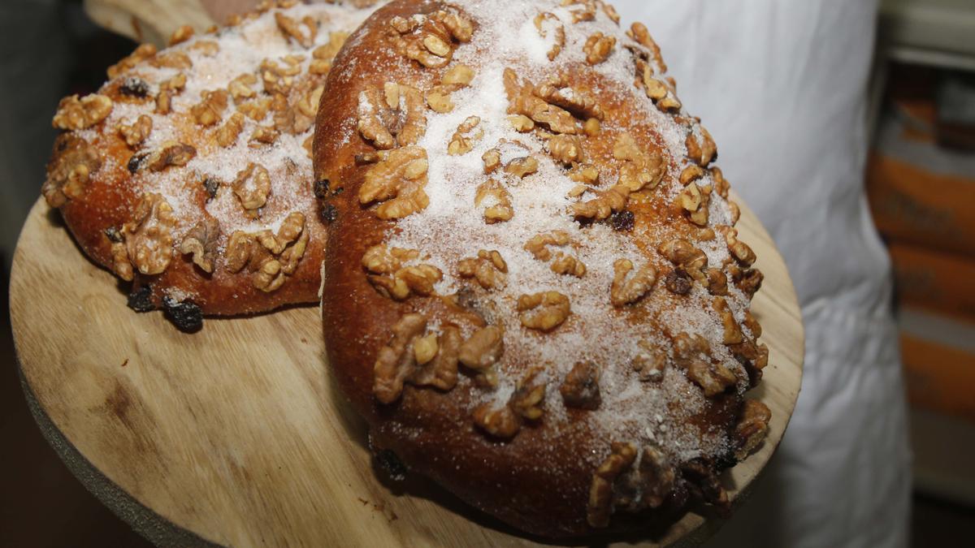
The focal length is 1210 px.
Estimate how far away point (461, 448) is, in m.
0.347
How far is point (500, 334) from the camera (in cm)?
34.5
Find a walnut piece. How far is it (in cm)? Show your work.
Pixel: (408, 363)
Edges: (372, 386), (459, 331)
Size in the image = √((459 − 372)² + (386 − 331)²) = 103 px
Actual size ≈ 2.9 cm
Depth = focal length × actual size ÷ size in the image = 1210 × 2.9 ÷ 103 = 34.1 cm
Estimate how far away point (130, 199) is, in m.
0.406
